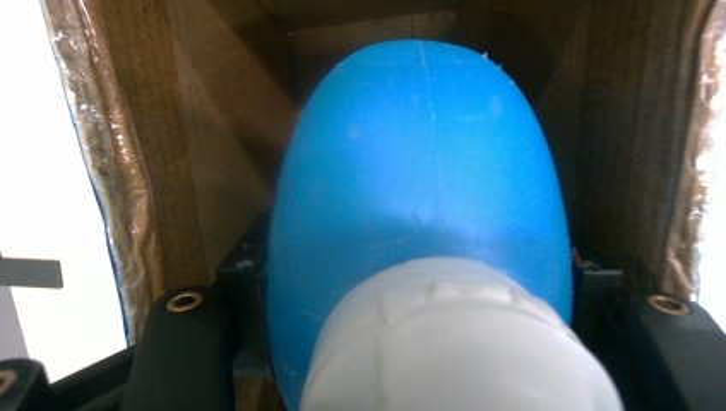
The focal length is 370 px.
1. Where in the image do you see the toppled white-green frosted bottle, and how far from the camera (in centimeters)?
No toppled white-green frosted bottle in view.
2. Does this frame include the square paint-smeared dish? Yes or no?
No.
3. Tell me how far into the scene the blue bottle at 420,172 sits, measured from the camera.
7.0 centimeters.
